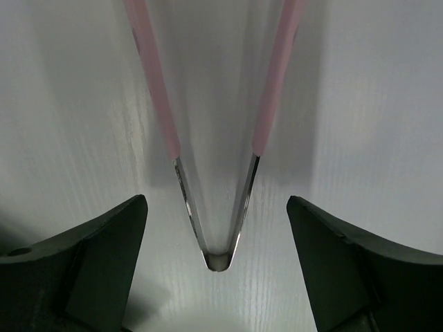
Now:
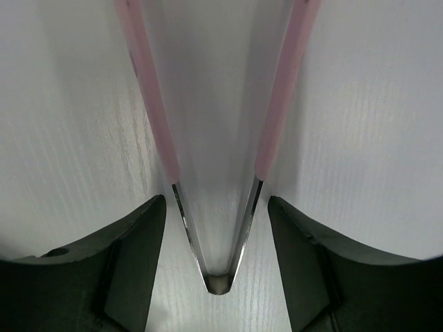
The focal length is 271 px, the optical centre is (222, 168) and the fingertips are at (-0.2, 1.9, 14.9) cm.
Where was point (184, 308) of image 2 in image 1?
[185, 287]
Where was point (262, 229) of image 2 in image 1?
[260, 210]
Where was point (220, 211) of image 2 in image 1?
[220, 190]
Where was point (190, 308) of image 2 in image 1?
[191, 287]
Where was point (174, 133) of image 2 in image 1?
[175, 111]
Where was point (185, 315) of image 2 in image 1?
[186, 294]
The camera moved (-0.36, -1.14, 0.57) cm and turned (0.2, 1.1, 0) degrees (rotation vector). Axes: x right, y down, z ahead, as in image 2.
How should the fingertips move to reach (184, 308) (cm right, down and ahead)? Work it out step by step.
Match in image 1: (185, 287)
Lens distortion: small
Corrected for the turn = (185, 287) rotated by (-0.2, -1.1, 0) degrees = (180, 288)
Disparity in y = 288 - 308 = -20 px
Pixels from centre = 288 - 168 = 120 px
Depth = (focal length · move down - pixels from centre · move ahead) / disparity = (271 · (-1.14) - 120 · 0.57) / (-20) = (-308.94 - 68.4) / (-20) = -377.34 / (-20) = 18.9 cm
Right of the camera = (x - centre x) · depth / focal length = (184 - 222) · 18.9 / 271 = -2.7 cm
Down from the camera = (y - centre y) · depth / focal length = (308 - 168) · 18.9 / 271 = 9.8 cm
Offset = (right, down, depth) - fingertips = (-2.7, 9.8, 18.9) - (-0.2, 1.9, 14.9) = (-2.5, 7.9, 4.0) cm
Between the fingers? no
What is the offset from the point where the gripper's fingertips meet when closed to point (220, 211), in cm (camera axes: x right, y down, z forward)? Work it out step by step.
Match in image 1: (220, 190)
Lens distortion: small
Corrected for the turn = (220, 190) rotated by (-0.2, -1.1, 0) degrees = (215, 191)
Disparity in y = 191 - 211 = -20 px
Pixels from centre = 191 - 168 = 23 px
Depth = (focal length · move down - pixels from centre · move ahead) / disparity = (271 · (-1.14) - 23 · 0.57) / (-20) = (-308.94 - 13.11) / (-20) = -322.05 / (-20) = 16.1 cm
Right of the camera = (x - centre x) · depth / focal length = (220 - 222) · 16.1 / 271 = -0.1 cm
Down from the camera = (y - centre y) · depth / focal length = (211 - 168) · 16.1 / 271 = 2.6 cm
Offset = (right, down, depth) - fingertips = (-0.1, 2.6, 16.1) - (-0.2, 1.9, 14.9) = (0.1, 0.7, 1.2) cm
Between the fingers? maybe
